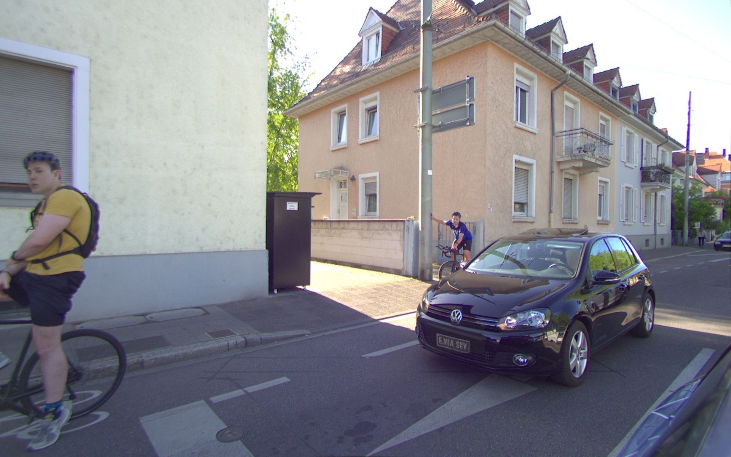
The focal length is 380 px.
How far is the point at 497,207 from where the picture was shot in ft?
41.2

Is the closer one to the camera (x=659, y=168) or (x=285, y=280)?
(x=285, y=280)

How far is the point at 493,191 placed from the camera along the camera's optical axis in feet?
40.6

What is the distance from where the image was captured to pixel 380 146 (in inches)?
627

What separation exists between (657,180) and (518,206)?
15084 mm

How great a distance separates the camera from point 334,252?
1264 centimetres

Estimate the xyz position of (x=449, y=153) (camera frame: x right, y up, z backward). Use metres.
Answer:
(3.11, 2.38, -13.22)

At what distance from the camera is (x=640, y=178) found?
22.8 m

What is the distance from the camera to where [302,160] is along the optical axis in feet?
67.9

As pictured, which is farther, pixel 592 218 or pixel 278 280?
pixel 592 218

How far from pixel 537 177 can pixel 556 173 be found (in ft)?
5.90

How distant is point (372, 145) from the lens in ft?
53.3

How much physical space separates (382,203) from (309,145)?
21.1 ft

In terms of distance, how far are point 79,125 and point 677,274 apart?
52.4ft

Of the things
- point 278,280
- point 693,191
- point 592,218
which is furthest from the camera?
point 693,191

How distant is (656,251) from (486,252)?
22.1m

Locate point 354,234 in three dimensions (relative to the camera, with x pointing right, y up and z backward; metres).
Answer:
(-0.20, -0.31, -11.79)

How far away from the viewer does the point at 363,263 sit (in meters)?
11.5

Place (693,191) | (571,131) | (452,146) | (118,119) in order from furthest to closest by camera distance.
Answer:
1. (693,191)
2. (571,131)
3. (452,146)
4. (118,119)

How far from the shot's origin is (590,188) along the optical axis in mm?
17716

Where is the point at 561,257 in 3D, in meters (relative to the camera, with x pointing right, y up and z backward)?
(3.31, -0.52, -6.24)

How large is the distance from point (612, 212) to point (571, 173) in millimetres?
5111

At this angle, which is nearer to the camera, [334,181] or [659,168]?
[334,181]
